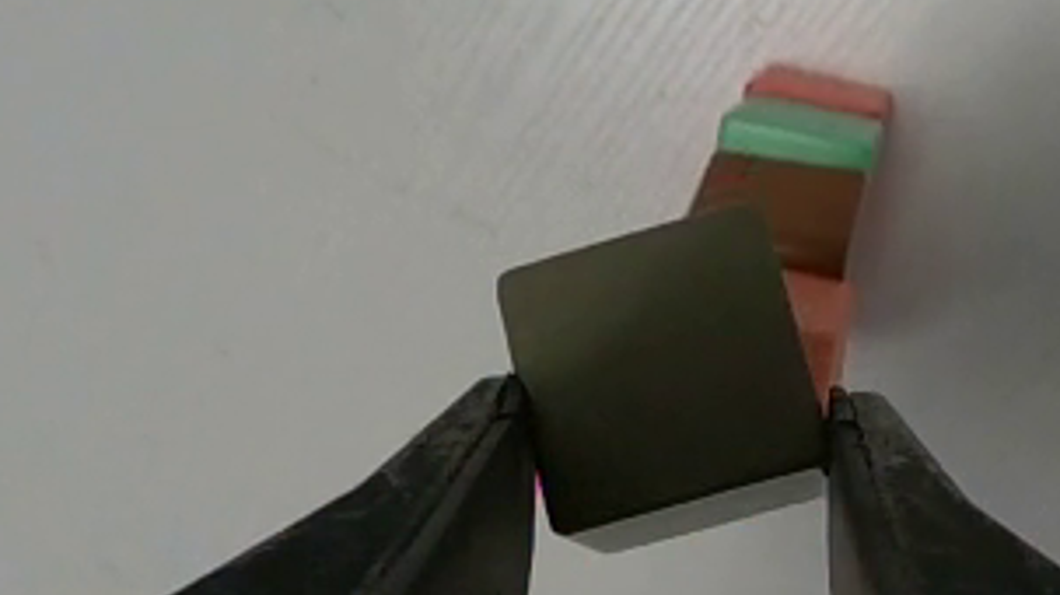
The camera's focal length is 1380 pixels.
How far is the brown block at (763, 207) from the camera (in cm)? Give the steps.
True size ≈ 2.9 cm
Edge pixels: (697, 193), (854, 227)
Size in pixels = √((854 - 697)² + (227 - 193)²) = 161 px
Distance from the camera = focal length · true size / size in pixels = 1380 · 2.9 / 161 = 24.9 cm
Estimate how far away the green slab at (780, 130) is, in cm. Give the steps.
True size ≈ 3.1 cm
Edge pixels: (722, 121), (881, 146)
Size in pixels = √((881 - 722)² + (146 - 121)²) = 161 px
Distance from the camera = focal length · true size / size in pixels = 1380 · 3.1 / 161 = 26.6 cm
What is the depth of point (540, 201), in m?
0.338
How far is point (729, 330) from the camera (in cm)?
14.1
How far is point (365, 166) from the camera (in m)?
0.344
